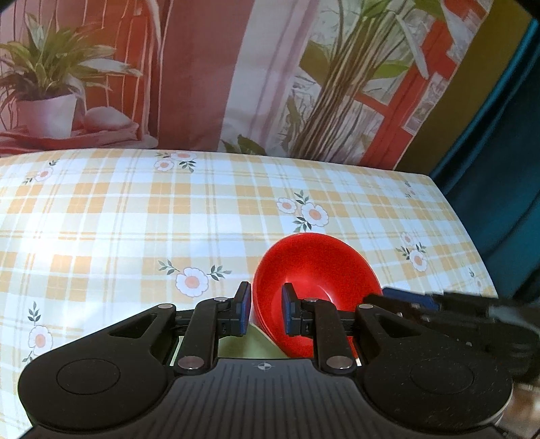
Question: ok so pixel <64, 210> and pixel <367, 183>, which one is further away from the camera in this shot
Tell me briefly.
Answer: The farther one is pixel <367, 183>.

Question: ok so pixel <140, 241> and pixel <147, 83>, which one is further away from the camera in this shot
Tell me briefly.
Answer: The farther one is pixel <147, 83>.

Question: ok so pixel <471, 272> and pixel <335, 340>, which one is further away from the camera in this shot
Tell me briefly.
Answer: The farther one is pixel <471, 272>.

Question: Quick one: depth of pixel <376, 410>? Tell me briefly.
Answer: Roughly 4.0 cm.

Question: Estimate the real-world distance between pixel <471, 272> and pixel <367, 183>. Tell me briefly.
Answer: They're about 27.7 cm apart.

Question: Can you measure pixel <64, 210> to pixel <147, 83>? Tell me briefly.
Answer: Just about 23.0 cm.

